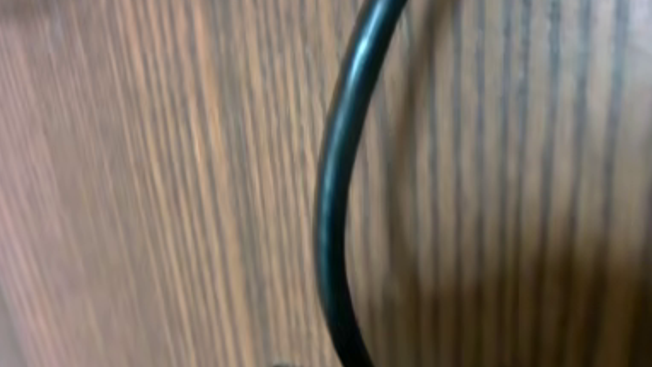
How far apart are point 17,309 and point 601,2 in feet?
0.848

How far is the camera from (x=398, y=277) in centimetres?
10.4

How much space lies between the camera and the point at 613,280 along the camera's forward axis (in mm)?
76

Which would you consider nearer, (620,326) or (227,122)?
(620,326)

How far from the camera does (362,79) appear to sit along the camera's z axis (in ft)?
0.262

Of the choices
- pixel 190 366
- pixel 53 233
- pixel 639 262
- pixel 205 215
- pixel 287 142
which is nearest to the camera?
pixel 639 262

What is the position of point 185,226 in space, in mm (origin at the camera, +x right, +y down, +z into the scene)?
(-35, 11, 147)

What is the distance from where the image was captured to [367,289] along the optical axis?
110 millimetres

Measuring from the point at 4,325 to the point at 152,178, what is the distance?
163 mm

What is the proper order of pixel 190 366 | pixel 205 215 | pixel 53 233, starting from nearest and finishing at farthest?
pixel 205 215
pixel 190 366
pixel 53 233

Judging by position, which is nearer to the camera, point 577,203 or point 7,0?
point 577,203

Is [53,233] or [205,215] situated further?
[53,233]

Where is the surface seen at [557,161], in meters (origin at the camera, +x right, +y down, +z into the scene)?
(0.034, -0.003, 0.077)

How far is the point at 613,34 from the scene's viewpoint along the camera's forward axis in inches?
2.67

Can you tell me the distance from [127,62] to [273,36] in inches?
2.02

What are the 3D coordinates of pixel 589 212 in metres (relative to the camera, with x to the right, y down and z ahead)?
(0.038, 0.004, 0.076)

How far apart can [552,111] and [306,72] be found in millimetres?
47

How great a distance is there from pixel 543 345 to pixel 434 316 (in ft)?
0.069

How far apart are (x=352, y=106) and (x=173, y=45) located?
63mm

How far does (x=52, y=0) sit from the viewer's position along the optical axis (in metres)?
0.158

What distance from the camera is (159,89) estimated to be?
137 mm

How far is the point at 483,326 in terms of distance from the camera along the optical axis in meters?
0.094

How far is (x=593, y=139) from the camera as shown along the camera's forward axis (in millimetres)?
73
